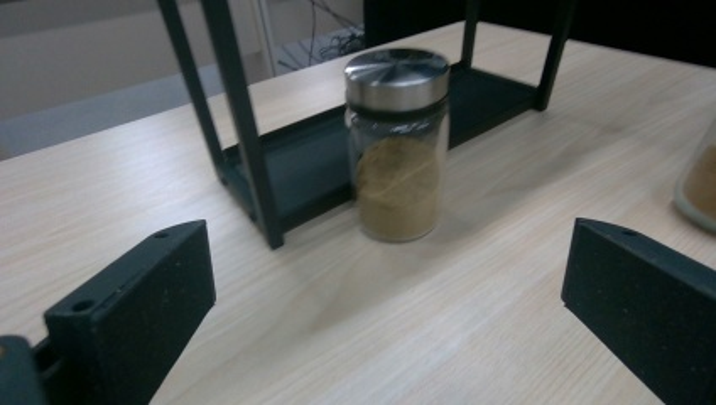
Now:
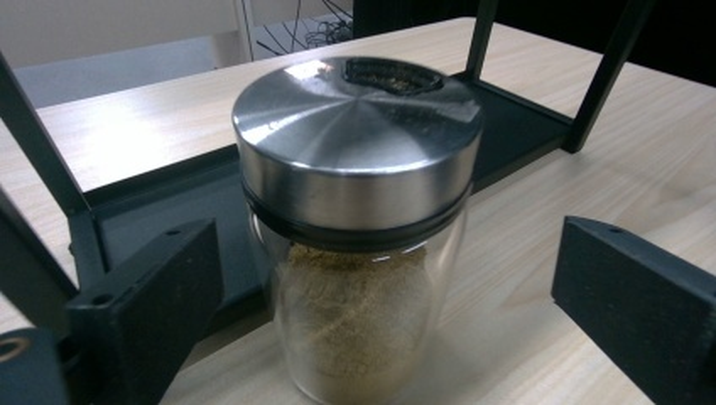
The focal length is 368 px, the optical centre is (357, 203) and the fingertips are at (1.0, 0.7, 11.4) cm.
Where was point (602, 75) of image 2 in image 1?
[552, 50]
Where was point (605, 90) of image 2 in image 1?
[556, 60]
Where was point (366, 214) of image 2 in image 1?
[397, 105]
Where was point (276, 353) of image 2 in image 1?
[352, 224]
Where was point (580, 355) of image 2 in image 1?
[533, 214]
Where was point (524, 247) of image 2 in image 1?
[501, 166]
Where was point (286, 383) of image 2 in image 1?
[360, 235]
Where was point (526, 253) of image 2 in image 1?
[502, 169]
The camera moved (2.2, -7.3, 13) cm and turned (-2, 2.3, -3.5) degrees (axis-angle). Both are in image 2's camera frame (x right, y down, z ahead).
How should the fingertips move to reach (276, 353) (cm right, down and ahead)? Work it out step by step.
Same point in image 1: (352, 224)
Lens distortion: small
With the camera's turn undone = (352, 224) rotated by (2, -2.3, 3.5) degrees = (336, 210)
Disparity in y = 210 - 353 = -143 px
Pixels from centre = 210 - 203 = 7 px
Depth = (focal length × move down - pixels from centre × move ahead) / disparity = (368 × (-7.3) - 7 × 13) / (-143) = (-2686.4 - 91) / (-143) = -2777.4 / (-143) = 19.4 cm
Right of the camera = (x - centre x) × depth / focal length = (276 - 357) × 19.4 / 368 = -4.3 cm
Down from the camera = (y - centre y) × depth / focal length = (353 - 203) × 19.4 / 368 = 7.9 cm
Offset = (right, down, depth) - fingertips = (-4.3, 7.9, 19.4) - (1.0, 0.7, 11.4) = (-5.3, 7.2, 8.0) cm
Between the fingers? no
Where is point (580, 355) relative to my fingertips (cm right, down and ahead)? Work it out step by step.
Same point in image 1: (533, 214)
Lens distortion: small
With the camera's turn undone = (533, 214) rotated by (2, -2.3, 3.5) degrees = (514, 211)
Disparity in y = 211 - 355 = -144 px
Pixels from centre = 211 - 203 = 8 px
Depth = (focal length × move down - pixels from centre × move ahead) / disparity = (368 × (-7.3) - 8 × 13) / (-144) = (-2686.4 - 104) / (-144) = -2790.4 / (-144) = 19.4 cm
Right of the camera ≈ 11.9 cm
Down from the camera ≈ 8.1 cm
Offset = (right, down, depth) - fingertips = (11.9, 8.1, 19.4) - (1.0, 0.7, 11.4) = (10.9, 7.4, 8.0) cm
Between the fingers? no
